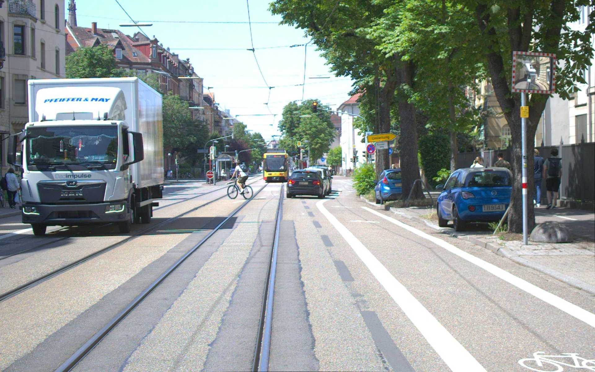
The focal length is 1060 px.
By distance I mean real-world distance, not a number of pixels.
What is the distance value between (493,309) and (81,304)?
4.41 m

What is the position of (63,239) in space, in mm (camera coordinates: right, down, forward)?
(-4773, 1176, 21804)

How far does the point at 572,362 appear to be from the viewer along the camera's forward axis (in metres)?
8.34

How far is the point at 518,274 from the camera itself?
1508 centimetres

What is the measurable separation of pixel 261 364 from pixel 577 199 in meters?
26.6

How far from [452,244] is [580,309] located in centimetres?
873

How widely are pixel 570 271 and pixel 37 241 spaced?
10.9 meters

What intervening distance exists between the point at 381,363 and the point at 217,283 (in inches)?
220

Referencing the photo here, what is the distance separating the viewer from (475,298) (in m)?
12.2

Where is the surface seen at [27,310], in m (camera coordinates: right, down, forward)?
(-2.80, 1.32, 11.08)

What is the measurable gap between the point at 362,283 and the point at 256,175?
36303 millimetres

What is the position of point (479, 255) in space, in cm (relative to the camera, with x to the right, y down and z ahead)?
(311, 123, 1789)

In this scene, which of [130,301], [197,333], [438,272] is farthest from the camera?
[438,272]

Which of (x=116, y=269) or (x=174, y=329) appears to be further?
(x=116, y=269)

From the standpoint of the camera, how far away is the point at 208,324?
32.5ft

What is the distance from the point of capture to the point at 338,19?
41.0 m

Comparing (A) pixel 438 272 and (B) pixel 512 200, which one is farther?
(B) pixel 512 200

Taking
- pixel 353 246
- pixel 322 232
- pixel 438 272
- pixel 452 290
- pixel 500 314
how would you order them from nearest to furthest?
pixel 500 314, pixel 452 290, pixel 438 272, pixel 353 246, pixel 322 232

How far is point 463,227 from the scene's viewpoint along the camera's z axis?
2489 centimetres

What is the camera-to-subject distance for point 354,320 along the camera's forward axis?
402 inches

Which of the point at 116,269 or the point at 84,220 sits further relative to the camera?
the point at 84,220

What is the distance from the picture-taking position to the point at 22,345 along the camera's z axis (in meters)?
8.74

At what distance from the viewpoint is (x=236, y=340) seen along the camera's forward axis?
899cm
